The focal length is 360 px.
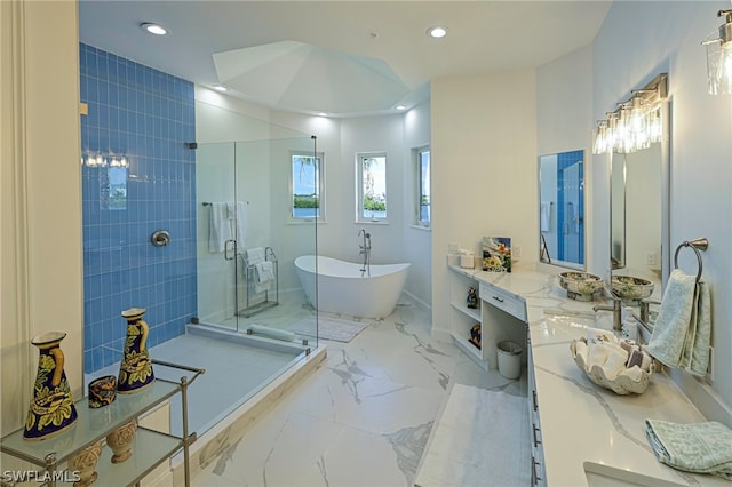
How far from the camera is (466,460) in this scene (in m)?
1.74

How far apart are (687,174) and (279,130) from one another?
4.33 meters

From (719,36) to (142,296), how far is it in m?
4.09

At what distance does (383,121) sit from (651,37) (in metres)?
3.89

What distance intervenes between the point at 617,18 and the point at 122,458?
11.0ft

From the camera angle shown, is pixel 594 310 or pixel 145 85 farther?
pixel 145 85

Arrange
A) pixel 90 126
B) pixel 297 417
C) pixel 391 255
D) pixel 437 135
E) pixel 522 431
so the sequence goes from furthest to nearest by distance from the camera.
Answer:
pixel 391 255 > pixel 437 135 > pixel 90 126 > pixel 297 417 > pixel 522 431

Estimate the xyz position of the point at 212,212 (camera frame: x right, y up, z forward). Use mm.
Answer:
(-1719, 352, 4031)

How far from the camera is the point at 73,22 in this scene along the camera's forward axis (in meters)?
1.21

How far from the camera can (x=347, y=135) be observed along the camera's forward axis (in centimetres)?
552

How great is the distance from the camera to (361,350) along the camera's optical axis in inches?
143

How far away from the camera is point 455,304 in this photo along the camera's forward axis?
3646 millimetres

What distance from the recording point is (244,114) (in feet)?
14.8

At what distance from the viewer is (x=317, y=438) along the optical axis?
2.26m

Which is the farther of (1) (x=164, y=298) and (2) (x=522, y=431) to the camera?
(1) (x=164, y=298)

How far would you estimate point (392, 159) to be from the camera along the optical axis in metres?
5.29

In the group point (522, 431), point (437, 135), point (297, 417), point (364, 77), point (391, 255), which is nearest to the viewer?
point (522, 431)

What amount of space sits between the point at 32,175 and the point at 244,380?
2.24m

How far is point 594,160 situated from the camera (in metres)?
2.75

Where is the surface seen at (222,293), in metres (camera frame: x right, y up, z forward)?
(-1.64, -0.57, 4.13)

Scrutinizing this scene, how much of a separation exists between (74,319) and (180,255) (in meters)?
2.74

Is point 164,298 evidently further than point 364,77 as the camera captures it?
No

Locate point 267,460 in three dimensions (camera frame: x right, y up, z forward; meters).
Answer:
(-0.57, -1.24, 2.07)
